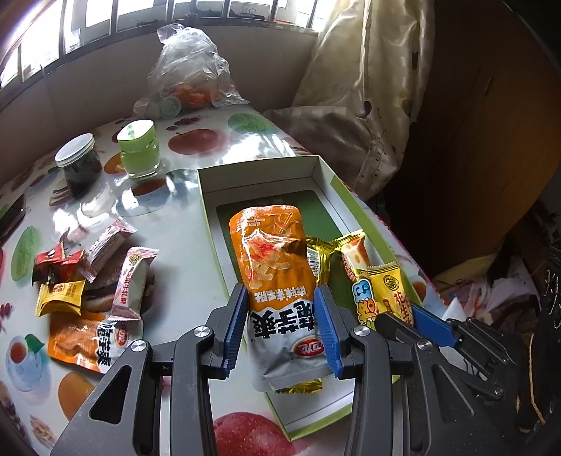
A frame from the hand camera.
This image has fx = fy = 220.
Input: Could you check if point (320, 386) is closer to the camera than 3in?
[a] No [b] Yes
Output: [a] No
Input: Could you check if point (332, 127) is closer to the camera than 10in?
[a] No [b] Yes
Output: [a] No
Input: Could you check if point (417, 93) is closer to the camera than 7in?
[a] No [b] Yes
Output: [a] No
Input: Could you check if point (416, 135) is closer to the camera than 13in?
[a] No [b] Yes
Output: [a] No
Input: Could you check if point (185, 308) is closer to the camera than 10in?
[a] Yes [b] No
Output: [a] Yes
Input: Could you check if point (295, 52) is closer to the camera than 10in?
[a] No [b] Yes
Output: [a] No
